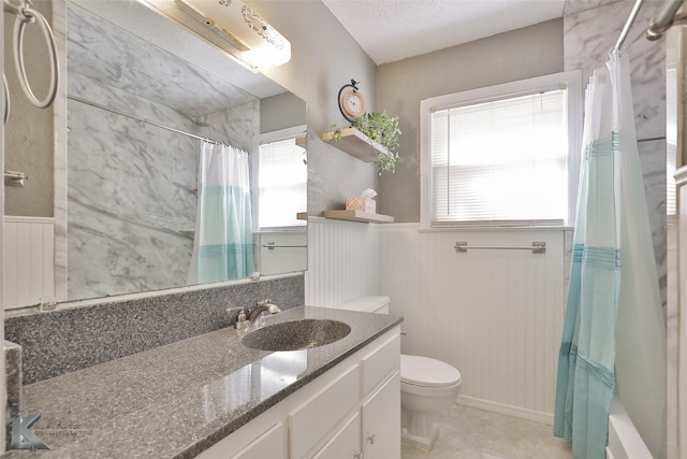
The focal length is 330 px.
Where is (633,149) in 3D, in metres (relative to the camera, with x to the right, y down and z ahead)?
(1.43, -0.39, 1.62)

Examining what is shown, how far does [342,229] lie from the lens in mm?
2143

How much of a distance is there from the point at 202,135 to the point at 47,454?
1004 mm

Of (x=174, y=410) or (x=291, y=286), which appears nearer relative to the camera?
(x=174, y=410)

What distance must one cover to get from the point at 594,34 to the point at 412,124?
1.20 meters

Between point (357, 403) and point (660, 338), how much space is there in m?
1.43

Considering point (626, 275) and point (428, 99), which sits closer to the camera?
point (626, 275)

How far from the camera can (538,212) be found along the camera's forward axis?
2.16 m

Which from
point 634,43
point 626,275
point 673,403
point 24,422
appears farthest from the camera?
point 634,43

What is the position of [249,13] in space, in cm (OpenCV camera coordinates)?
(-38, -88, 134)

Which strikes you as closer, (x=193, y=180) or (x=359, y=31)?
(x=193, y=180)

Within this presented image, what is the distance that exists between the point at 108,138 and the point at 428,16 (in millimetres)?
2010

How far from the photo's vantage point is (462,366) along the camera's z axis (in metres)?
2.36

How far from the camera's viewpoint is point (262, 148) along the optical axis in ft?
5.07

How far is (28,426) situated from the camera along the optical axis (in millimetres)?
603

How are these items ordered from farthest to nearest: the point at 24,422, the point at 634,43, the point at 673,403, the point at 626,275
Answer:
the point at 634,43
the point at 626,275
the point at 673,403
the point at 24,422

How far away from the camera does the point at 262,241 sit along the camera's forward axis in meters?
1.54

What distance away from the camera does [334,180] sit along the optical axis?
207cm

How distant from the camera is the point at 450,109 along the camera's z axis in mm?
2424

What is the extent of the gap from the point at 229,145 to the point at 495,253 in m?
1.83

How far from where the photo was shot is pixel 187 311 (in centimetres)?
116

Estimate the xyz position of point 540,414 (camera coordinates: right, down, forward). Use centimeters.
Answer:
(127, 119, 212)

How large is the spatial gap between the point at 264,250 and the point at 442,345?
1.60 meters
